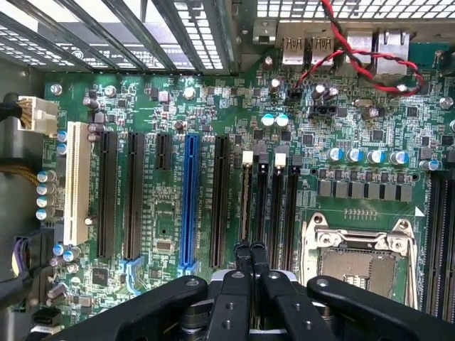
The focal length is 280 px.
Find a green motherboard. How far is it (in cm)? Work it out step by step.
Location: (343, 209)
Opposite edges: (89, 192), (428, 175)
Size in the image = √((428 − 89)² + (192 − 175)²) = 339 px
Physical size ≈ 23.6 cm
Distance from the camera = focal length × physical size / size in the image = 280 × 23.6 / 339 = 19.5 cm
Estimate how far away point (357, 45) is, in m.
0.159
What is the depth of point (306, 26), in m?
0.158
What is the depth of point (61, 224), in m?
0.205
